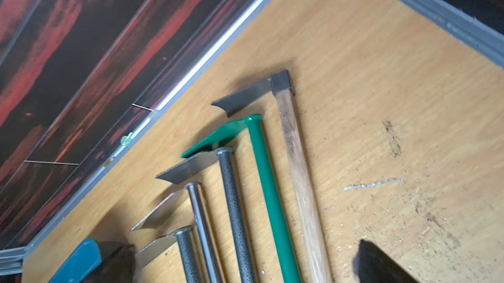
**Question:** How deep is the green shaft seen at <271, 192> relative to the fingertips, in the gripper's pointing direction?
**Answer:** 18.6 cm

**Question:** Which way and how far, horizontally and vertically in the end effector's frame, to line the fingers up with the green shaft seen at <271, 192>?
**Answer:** right: 4.2 cm, down: 13.5 cm

